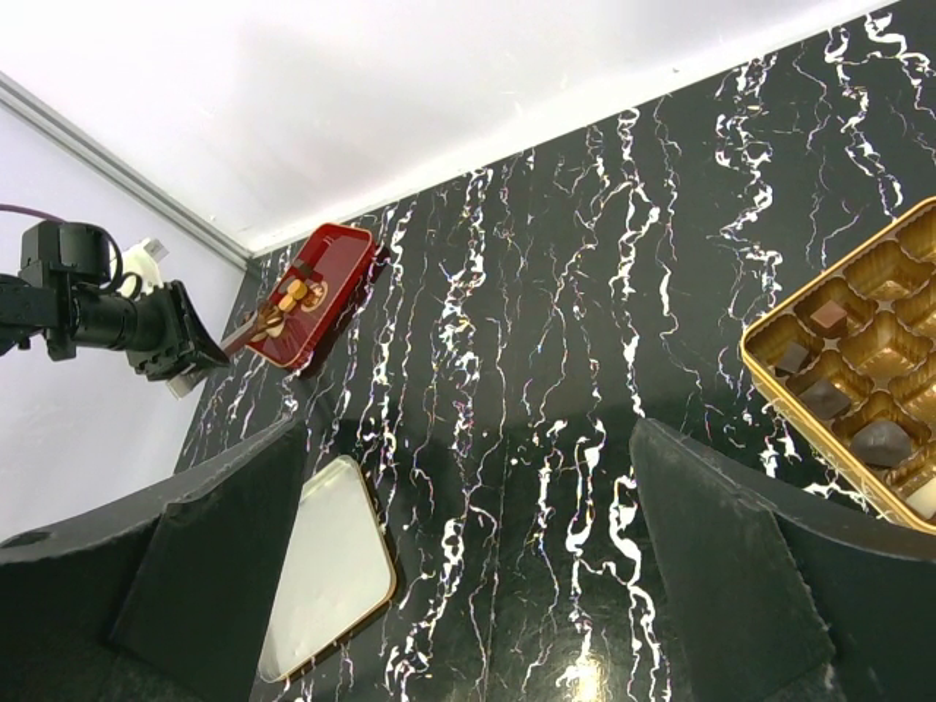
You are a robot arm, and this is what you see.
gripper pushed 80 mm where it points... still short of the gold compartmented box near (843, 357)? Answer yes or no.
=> Yes
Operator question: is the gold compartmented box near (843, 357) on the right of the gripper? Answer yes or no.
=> Yes
